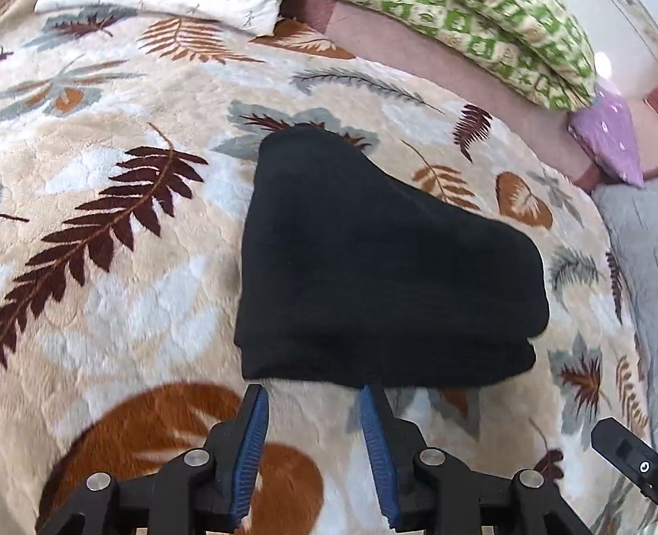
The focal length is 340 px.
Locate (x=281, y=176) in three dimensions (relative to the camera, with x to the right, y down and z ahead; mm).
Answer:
(-28, -56, 201)

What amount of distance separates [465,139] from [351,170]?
328mm

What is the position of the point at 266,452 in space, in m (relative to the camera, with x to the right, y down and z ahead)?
(-0.031, 0.091, 0.146)

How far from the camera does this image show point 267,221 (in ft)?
0.61

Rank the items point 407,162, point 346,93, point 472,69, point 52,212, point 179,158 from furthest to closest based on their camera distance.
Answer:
1. point 472,69
2. point 346,93
3. point 407,162
4. point 179,158
5. point 52,212

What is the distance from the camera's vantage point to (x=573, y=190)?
1.942ft

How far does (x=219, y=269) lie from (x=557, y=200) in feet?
1.93

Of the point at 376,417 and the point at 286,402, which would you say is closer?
the point at 376,417

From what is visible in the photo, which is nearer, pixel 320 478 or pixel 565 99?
pixel 320 478

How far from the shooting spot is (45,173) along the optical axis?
16.9 centimetres

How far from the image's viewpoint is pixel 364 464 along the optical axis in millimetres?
163

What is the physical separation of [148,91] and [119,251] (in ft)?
0.60

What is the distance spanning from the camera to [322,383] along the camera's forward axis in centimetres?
18.0

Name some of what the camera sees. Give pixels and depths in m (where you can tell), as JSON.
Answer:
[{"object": "green patterned quilt", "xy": [467, 7]}, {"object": "purple cushion", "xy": [609, 133]}, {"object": "leaf-patterned blanket", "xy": [84, 286], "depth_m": 0.149}]

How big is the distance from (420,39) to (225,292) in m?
0.53

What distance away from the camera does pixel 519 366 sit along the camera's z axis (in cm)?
20.4

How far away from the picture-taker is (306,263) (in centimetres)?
18.6

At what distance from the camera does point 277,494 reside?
0.448 feet
